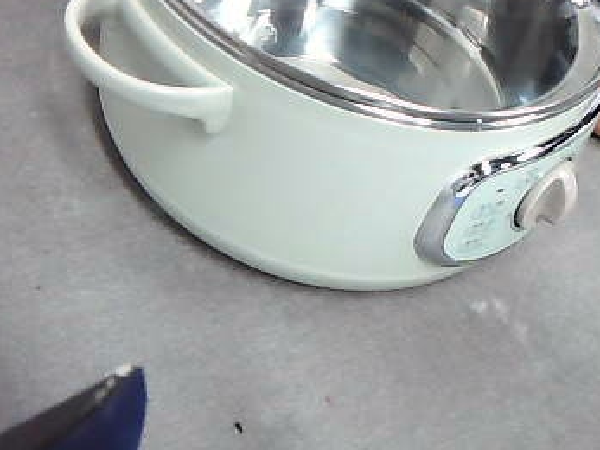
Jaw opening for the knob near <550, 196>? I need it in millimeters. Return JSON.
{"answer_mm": 34}
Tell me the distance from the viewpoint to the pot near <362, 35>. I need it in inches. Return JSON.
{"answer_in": 18.5}
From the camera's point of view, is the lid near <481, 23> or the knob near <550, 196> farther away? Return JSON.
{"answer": "lid"}
